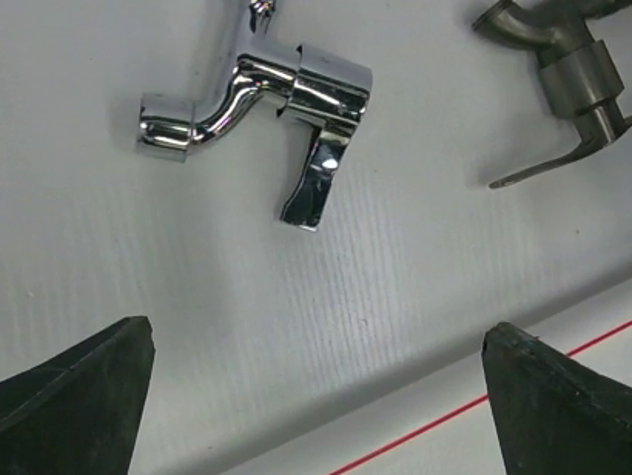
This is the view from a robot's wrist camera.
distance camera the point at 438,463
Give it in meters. 0.27 m
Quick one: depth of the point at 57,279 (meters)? 0.21 m
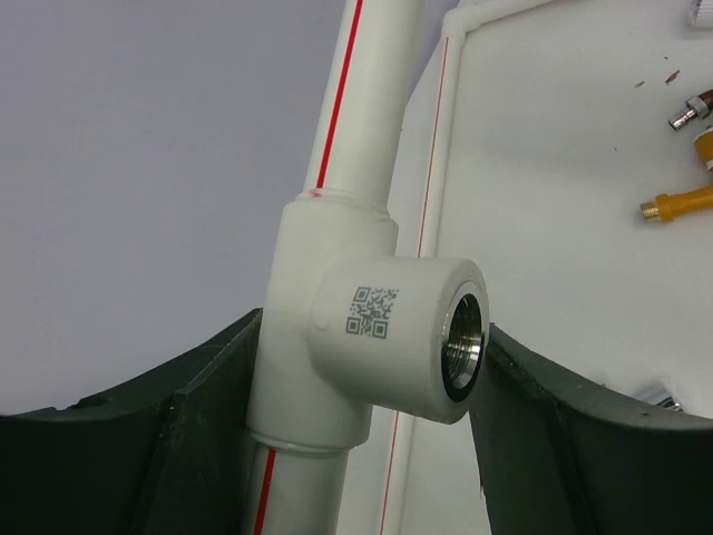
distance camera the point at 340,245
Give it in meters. 0.11 m
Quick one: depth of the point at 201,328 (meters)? 0.57 m
